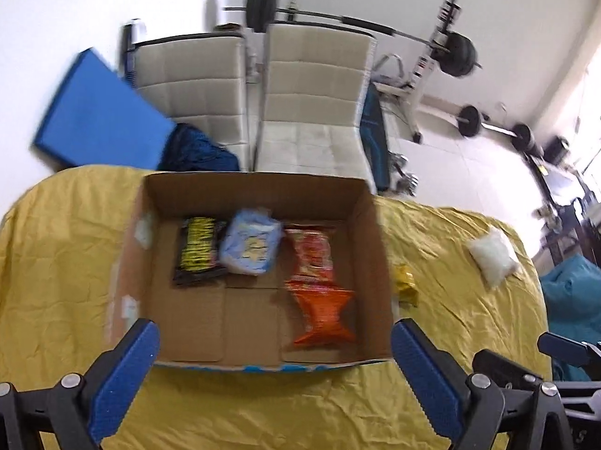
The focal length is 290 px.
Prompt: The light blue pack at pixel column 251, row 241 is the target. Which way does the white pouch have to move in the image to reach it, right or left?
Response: Left

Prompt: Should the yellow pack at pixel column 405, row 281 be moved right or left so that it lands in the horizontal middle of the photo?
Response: Left

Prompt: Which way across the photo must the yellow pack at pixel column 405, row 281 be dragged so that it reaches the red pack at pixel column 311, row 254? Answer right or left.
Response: Left

